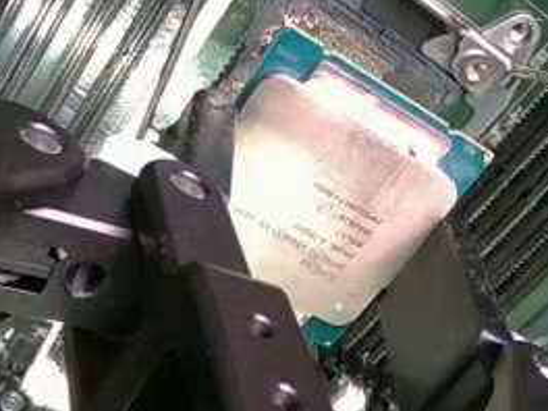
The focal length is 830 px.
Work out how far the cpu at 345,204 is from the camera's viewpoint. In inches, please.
6 in

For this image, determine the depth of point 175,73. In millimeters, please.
207 mm

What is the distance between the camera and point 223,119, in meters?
0.14 m

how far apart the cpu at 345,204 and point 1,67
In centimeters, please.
10 cm

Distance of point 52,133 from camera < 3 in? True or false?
false

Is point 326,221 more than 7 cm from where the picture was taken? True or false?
true

